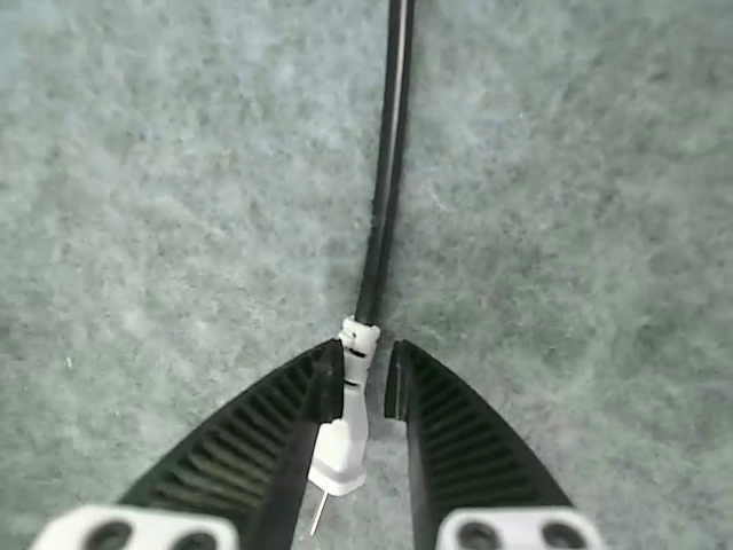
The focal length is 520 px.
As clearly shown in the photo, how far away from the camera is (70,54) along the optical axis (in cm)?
11.6

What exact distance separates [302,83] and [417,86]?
25mm

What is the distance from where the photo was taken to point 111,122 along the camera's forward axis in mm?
119

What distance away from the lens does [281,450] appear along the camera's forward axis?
91 mm

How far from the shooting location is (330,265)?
0.125 m

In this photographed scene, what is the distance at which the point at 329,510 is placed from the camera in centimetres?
14.5

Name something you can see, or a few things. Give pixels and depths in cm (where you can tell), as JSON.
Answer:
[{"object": "black cord", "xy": [389, 172]}, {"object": "white two-prong plug", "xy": [341, 445], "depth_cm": 12.9}]

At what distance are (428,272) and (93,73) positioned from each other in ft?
0.289

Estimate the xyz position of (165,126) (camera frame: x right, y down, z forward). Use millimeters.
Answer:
(-44, -32, 119)

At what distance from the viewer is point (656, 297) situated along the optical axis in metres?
0.121

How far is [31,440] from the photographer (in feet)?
0.477

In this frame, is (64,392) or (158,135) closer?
(158,135)

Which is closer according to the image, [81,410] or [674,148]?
[674,148]

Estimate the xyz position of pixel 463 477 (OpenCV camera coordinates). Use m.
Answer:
(0.017, 0.034, 0.086)

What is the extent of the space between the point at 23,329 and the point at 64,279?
0.77 inches

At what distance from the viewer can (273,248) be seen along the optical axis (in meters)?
0.125

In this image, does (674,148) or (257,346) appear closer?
(674,148)

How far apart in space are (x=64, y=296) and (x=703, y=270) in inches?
6.03
